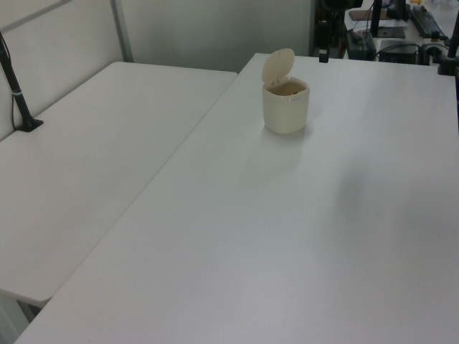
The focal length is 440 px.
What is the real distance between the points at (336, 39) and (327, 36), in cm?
12.6
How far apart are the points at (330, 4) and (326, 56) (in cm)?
11.7
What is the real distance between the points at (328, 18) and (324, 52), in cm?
7.4
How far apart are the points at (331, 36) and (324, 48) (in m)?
0.04
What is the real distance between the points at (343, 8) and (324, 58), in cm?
11.5
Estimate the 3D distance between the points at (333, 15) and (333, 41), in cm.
11.7
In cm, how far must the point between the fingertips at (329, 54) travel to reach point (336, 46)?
4.3
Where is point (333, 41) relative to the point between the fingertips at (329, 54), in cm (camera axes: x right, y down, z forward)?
1.6, -3.6, 2.1
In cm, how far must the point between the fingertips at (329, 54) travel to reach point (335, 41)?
4.5
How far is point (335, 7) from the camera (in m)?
0.96
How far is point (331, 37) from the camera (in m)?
0.99
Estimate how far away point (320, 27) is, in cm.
96.5
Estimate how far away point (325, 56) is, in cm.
101.5
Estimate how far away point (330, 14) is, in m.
0.97
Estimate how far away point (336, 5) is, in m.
0.96
